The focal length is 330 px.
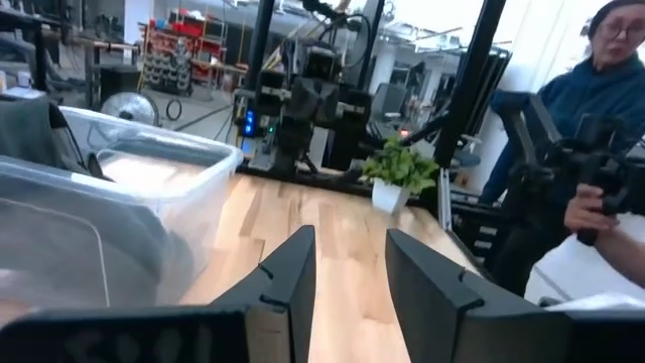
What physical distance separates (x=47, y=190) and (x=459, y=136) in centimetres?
72.6

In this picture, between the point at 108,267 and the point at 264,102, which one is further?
the point at 264,102

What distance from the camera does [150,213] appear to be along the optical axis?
10.25 inches

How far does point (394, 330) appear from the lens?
33.7 cm

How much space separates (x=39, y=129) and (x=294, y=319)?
0.315 meters

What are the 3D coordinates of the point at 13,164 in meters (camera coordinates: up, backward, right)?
(0.015, -0.243, -0.235)

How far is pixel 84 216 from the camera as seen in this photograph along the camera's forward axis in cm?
26.0

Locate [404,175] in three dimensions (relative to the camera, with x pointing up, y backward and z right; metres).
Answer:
(0.018, -0.678, 0.165)

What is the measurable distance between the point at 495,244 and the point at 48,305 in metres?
0.794

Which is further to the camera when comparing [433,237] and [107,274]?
[433,237]

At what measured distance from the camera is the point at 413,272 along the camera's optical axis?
81mm

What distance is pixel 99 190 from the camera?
0.244 m

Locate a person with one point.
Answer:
(587, 94)

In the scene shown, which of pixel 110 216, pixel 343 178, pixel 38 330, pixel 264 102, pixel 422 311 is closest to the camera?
pixel 38 330

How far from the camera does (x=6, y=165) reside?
0.241 metres

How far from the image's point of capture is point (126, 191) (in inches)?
9.70

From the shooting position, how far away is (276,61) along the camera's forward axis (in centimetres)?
49.9
